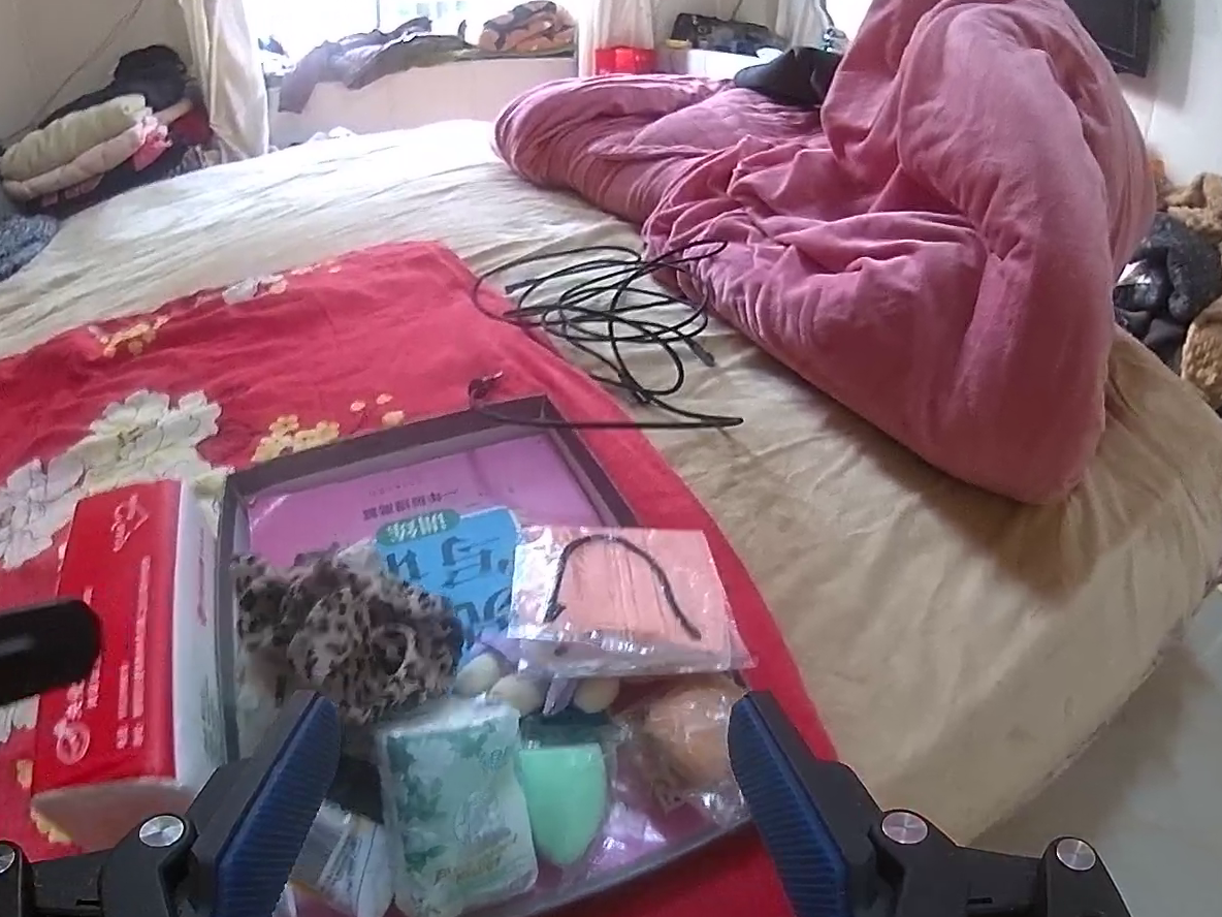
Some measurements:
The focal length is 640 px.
Prompt: Would it be a mistake to describe the green-and-white tissue packet at (459,815) as being to the right of the red tissue pack in this photo?
Response: No

Prompt: If the red tissue pack were slid sideways to the farther side edge of the photo, which edge would it reach, left or right?
Response: Right

